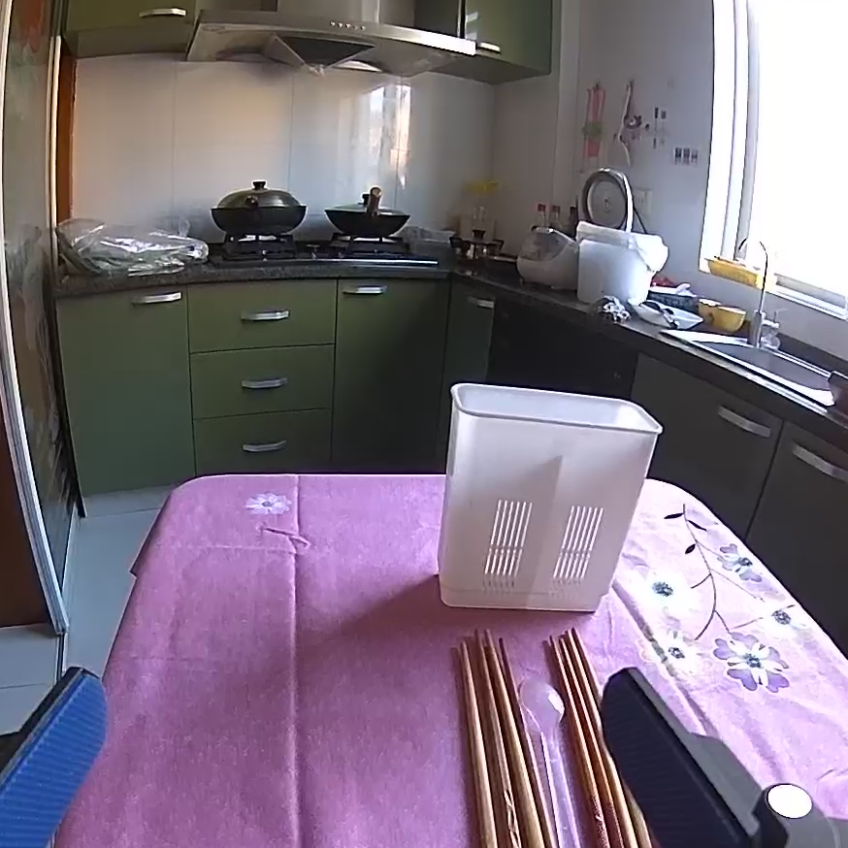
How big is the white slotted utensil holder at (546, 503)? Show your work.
Real size ≈ 16.7 cm
Edges: (538, 611), (557, 392)
Apparent size = √((557 − 538)² + (611 − 392)²) = 220 px
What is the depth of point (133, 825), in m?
0.27
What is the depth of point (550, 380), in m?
1.50
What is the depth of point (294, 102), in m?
1.91
